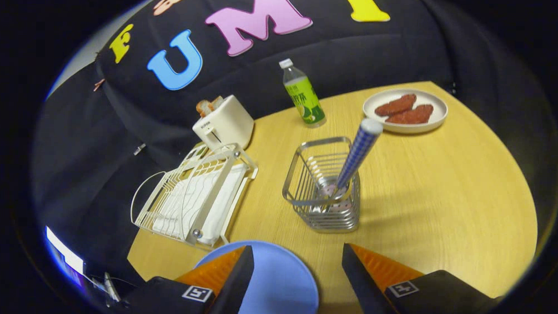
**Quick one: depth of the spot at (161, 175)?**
~1.032 meters

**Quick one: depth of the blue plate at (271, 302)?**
~0.158 meters

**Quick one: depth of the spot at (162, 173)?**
~1.043 meters

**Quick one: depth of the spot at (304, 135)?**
~0.461 meters

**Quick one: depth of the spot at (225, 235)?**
~0.297 meters

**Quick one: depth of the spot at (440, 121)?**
~0.240 meters

